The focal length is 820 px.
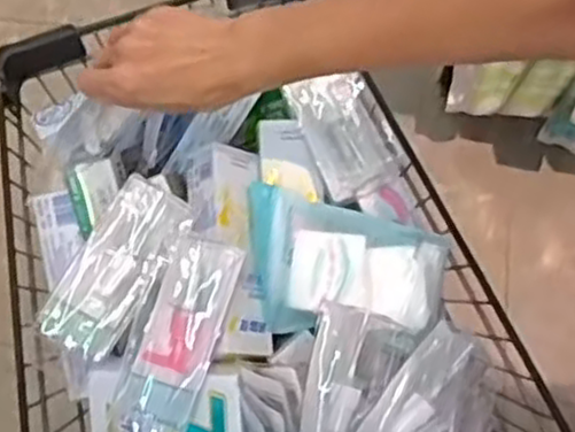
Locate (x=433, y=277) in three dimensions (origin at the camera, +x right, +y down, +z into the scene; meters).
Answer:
(0.121, 0.051, 0.680)

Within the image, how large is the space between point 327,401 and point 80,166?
0.948 ft

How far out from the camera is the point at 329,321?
0.645 m

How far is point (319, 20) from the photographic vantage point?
0.502 meters

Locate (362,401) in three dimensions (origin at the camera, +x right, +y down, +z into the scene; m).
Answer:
(0.060, 0.149, 0.659)

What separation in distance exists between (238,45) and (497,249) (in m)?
0.975

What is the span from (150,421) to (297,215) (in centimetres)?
21.2

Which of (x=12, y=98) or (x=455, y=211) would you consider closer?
(x=12, y=98)

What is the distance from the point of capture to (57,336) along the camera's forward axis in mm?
671

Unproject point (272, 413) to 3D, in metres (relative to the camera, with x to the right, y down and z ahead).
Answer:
(-0.011, 0.150, 0.622)

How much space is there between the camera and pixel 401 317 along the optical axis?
27.03 inches

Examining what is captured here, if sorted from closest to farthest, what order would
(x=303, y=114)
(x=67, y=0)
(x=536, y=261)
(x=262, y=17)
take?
(x=262, y=17), (x=303, y=114), (x=536, y=261), (x=67, y=0)

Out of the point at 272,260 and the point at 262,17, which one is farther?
the point at 272,260

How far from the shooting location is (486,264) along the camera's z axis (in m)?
1.408

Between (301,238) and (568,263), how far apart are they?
0.838m

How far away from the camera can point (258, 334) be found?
692 mm

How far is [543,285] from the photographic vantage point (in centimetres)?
140.3

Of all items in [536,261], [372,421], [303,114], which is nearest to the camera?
[372,421]

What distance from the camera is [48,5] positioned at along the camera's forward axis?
5.089 ft

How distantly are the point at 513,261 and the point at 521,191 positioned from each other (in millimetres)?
122

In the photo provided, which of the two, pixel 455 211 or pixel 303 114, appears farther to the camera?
pixel 455 211

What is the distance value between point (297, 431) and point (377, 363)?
0.310ft

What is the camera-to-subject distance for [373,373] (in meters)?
0.680
